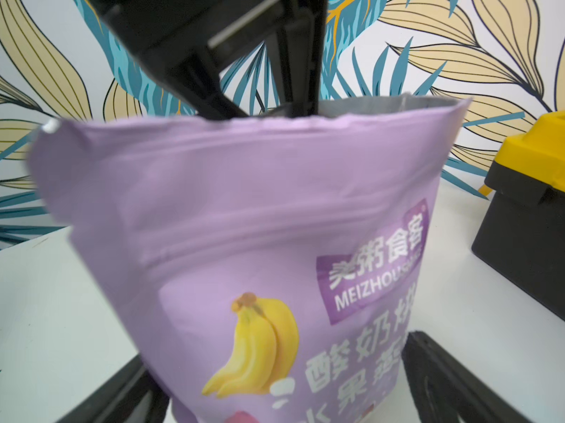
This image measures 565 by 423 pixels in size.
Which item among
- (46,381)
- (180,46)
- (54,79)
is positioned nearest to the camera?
(180,46)

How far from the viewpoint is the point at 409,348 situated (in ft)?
0.302

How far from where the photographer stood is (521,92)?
36.9 centimetres

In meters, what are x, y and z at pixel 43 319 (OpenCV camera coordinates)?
(-0.277, 0.117, 0.289)

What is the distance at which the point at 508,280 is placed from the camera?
297mm

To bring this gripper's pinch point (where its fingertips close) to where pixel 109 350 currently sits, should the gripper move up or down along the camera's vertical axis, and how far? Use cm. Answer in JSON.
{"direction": "down", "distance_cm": 8.6}

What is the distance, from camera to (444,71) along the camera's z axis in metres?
0.436

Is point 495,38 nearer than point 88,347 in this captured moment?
No

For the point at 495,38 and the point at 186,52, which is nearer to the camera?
the point at 186,52

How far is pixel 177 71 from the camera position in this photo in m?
0.068

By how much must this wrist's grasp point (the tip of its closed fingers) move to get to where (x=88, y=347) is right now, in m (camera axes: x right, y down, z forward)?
(-0.207, 0.084, 0.164)

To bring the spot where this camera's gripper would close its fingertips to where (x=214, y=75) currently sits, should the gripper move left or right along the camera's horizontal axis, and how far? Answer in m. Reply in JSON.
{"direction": "left", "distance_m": 0.025}

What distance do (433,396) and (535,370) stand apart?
24.9 centimetres

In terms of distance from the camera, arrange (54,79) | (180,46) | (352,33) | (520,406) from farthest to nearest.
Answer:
(352,33), (54,79), (520,406), (180,46)

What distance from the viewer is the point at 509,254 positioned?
0.935 ft

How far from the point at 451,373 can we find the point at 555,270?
0.982ft

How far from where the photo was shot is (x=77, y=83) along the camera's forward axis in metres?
0.422

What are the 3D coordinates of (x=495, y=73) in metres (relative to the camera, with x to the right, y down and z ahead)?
(0.361, -0.217, 0.384)

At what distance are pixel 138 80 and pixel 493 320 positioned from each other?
2.166 ft

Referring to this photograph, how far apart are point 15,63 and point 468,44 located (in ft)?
2.397

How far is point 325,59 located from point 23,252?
710mm

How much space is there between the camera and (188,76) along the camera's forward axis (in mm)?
71

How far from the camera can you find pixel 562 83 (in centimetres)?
33.5

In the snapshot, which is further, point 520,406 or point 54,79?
point 54,79

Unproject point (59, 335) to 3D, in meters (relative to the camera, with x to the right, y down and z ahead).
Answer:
(-0.244, 0.127, 0.272)

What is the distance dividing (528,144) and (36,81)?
2.238ft

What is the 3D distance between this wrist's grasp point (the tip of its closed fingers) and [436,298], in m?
0.268
